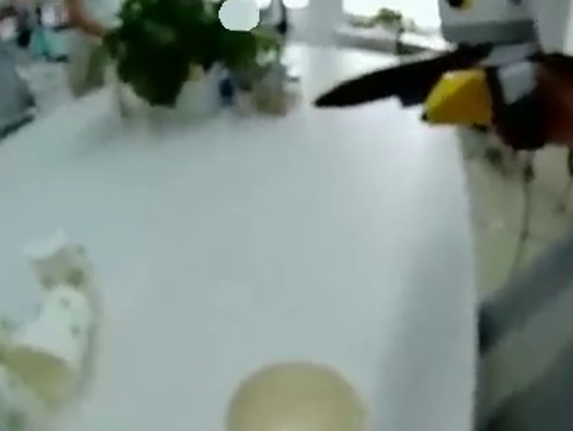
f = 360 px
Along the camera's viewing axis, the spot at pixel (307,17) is 454.1 cm out.
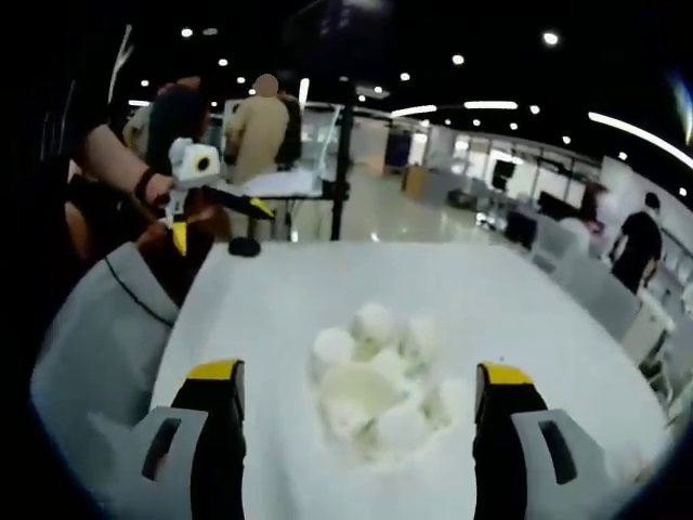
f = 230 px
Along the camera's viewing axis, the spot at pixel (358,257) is 63.4 cm out.
